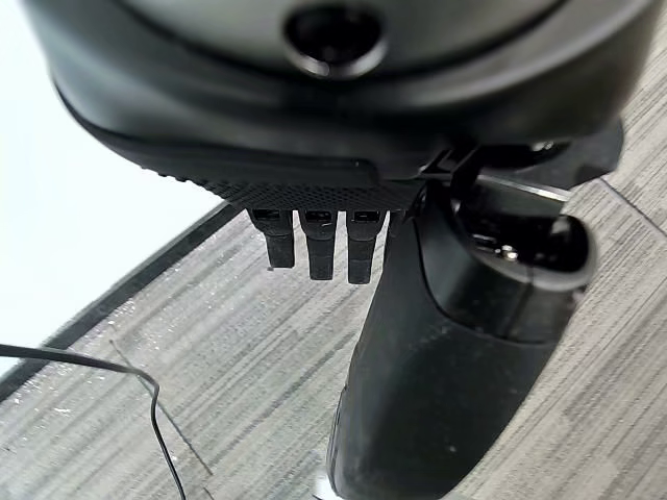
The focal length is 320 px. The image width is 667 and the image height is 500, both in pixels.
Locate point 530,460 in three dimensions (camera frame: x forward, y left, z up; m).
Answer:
(0.525, -0.307, -0.332)

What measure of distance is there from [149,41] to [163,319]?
24.74 inches

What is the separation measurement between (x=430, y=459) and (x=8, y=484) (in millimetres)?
801

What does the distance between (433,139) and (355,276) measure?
13.6 cm

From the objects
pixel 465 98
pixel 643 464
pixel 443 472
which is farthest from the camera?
pixel 643 464

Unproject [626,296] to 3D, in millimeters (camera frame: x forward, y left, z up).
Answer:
(595, -531, -65)

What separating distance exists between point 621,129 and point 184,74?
70 mm

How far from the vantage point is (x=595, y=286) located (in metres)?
0.598

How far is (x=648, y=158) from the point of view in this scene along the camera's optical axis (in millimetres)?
667

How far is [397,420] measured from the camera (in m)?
0.071

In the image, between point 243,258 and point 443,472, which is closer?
point 443,472

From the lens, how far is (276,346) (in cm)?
56.7

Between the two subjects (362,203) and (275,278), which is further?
(275,278)

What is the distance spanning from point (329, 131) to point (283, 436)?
22.89 inches

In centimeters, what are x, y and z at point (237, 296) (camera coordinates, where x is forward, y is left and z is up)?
(58.8, 20.4, -6.4)

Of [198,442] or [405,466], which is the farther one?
[198,442]

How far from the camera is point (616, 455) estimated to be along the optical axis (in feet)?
1.730

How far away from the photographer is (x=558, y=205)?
56 millimetres

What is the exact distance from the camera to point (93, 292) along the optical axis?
0.535 meters

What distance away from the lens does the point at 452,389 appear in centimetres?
6.2

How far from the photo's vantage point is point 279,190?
81mm

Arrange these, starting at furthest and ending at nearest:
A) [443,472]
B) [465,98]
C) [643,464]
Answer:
[643,464], [443,472], [465,98]
